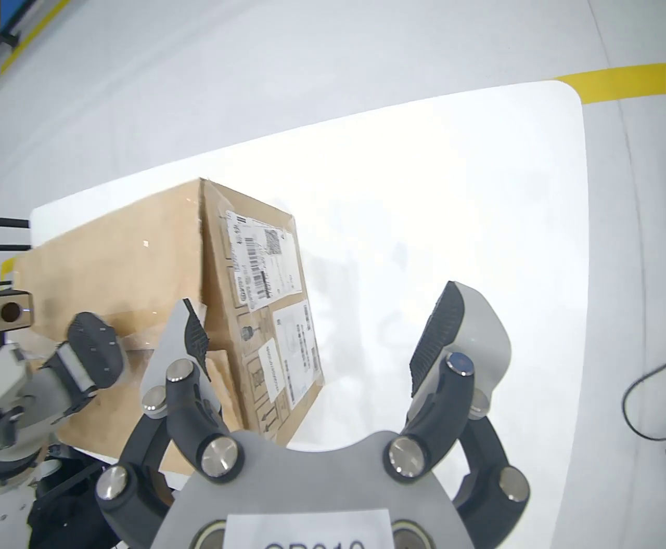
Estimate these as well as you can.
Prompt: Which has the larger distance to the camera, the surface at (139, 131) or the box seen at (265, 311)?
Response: surface at (139, 131)

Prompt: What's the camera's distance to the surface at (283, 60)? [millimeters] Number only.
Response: 937

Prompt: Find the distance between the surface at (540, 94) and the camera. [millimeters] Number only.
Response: 242

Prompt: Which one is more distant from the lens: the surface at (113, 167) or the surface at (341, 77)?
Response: surface at (113, 167)

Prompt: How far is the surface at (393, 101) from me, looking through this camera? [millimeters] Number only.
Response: 827

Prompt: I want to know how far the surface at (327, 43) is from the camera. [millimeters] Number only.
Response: 882

